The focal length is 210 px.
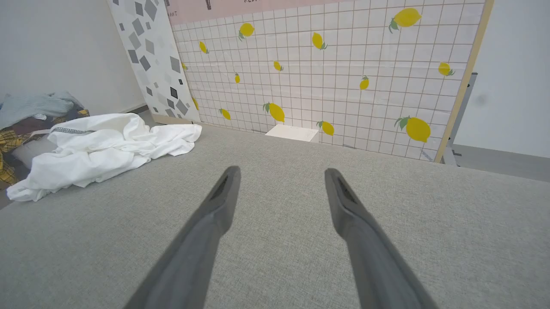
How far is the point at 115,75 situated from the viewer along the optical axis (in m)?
1.687

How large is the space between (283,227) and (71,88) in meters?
1.967

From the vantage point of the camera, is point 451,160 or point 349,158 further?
point 451,160

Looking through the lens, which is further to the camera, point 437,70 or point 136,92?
point 136,92

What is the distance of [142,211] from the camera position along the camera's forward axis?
0.296 meters

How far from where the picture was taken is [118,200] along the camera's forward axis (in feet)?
1.055

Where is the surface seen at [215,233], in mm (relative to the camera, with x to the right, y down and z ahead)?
(-21, 29, 76)

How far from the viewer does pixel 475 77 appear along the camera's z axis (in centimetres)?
72.9

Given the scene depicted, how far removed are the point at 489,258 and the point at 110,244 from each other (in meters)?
0.414

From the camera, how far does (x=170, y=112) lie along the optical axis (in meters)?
1.469

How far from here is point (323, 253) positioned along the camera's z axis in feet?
0.702

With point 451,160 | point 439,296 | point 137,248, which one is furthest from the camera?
point 451,160

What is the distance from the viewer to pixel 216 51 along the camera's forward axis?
1.020 m

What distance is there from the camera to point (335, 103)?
0.860m

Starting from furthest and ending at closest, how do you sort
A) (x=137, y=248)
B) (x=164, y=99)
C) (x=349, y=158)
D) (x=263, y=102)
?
(x=164, y=99)
(x=263, y=102)
(x=349, y=158)
(x=137, y=248)

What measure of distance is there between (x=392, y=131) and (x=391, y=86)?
17.5 centimetres

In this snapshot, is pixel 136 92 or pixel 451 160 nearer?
pixel 451 160

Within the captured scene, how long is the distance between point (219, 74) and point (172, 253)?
1134mm

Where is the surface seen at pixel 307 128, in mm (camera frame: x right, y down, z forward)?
(154, -113, 984)

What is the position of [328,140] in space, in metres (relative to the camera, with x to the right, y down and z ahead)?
(0.241, -0.053, 0.952)

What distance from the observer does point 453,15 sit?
565mm

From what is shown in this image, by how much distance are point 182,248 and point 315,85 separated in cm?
87.8

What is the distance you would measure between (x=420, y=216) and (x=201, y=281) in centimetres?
26.4
